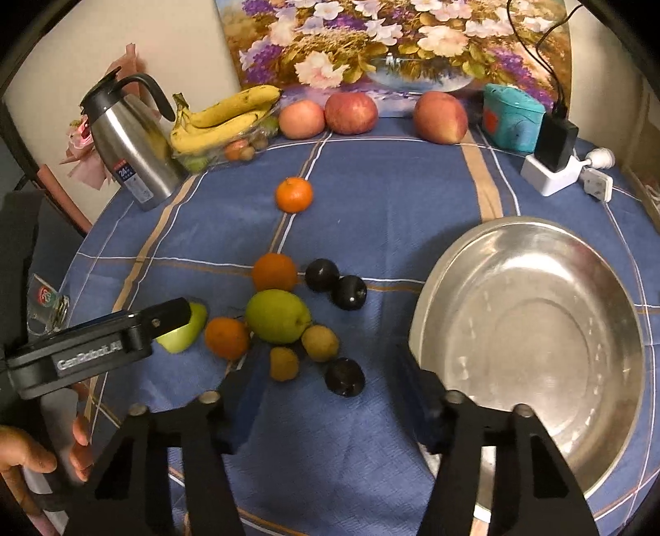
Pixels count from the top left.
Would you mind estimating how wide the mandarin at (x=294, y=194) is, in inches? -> 1.6in.
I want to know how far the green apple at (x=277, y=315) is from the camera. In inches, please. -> 6.5in.
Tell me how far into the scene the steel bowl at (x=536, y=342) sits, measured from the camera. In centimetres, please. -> 14.2cm.
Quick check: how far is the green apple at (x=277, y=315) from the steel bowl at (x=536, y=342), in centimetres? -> 19.7cm.
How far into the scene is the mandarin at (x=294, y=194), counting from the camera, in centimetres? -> 23.7cm.
